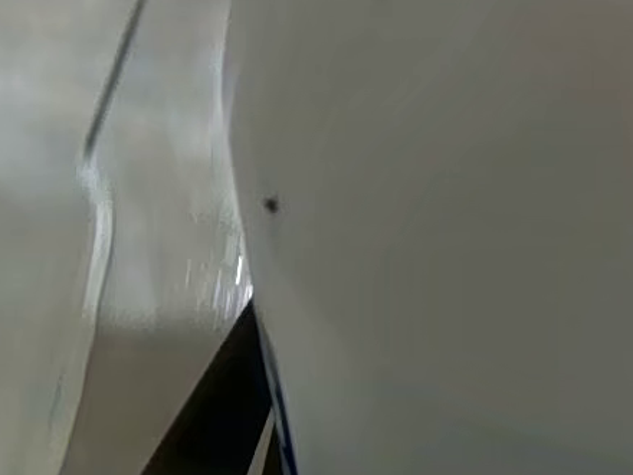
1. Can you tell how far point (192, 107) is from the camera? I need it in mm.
331mm
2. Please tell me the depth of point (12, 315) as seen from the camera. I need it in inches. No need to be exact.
12in
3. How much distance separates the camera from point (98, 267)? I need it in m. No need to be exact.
0.31m
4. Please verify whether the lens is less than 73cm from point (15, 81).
yes
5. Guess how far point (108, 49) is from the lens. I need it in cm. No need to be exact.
34cm
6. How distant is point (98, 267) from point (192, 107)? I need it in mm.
64mm
